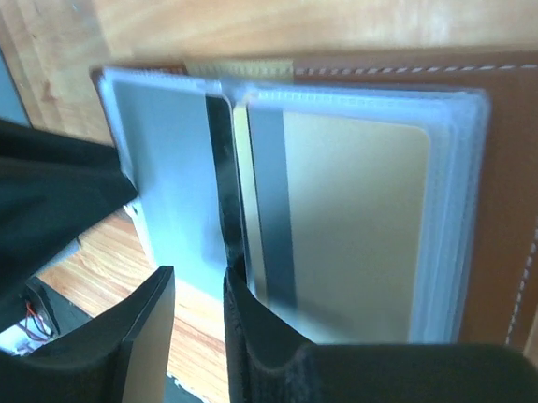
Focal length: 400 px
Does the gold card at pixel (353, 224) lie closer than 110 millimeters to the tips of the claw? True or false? true
